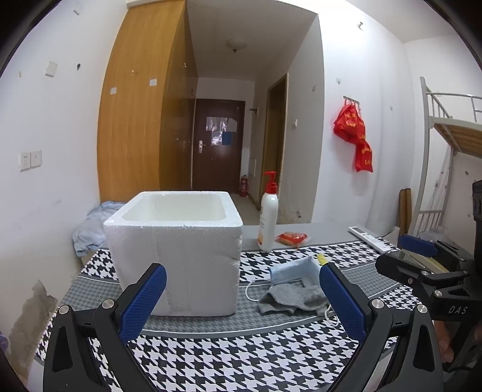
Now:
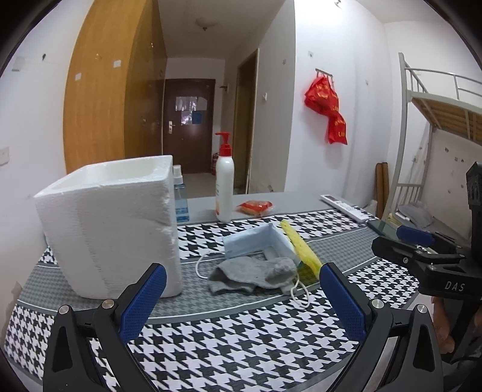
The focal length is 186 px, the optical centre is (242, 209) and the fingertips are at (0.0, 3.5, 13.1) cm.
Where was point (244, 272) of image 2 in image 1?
[288, 297]
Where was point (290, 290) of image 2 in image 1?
[324, 312]
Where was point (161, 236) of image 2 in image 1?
[231, 268]
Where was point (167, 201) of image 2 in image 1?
[241, 242]
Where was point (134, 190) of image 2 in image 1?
[216, 232]
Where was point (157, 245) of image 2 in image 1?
[227, 276]
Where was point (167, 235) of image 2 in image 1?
[236, 268]
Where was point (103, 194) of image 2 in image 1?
[186, 234]
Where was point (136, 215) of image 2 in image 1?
[215, 252]
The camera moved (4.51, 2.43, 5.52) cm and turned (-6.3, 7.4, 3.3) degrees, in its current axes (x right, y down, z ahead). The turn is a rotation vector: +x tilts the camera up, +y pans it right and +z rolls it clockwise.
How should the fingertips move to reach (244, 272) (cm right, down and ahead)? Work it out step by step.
In image 1: (288, 297)
Lens distortion: too large to triangulate
Depth ≈ 25.0 cm
Right of the camera ≈ 0.3 cm
Down from the camera ≈ 8.9 cm
From the fingertips = (right, down, depth) - fingertips = (0.3, 8.9, 25.0) - (0.0, 3.5, 13.1) = (0.3, 5.4, 11.9) cm
Would the fingertips close on that exact spot? no
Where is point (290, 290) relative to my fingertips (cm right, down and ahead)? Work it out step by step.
In image 1: (324, 312)
Lens distortion: too large to triangulate
Depth ≈ 23.5 cm
Right of the camera ≈ 6.7 cm
Down from the camera ≈ 11.3 cm
From the fingertips = (right, down, depth) - fingertips = (6.7, 11.3, 23.5) - (0.0, 3.5, 13.1) = (6.7, 7.8, 10.4) cm
Would the fingertips close on that exact spot? no
